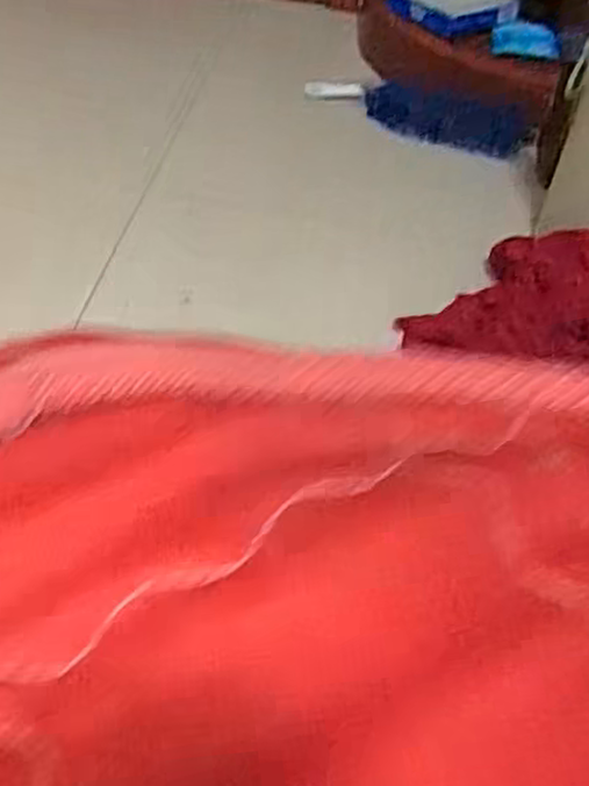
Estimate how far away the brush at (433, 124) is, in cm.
130.8
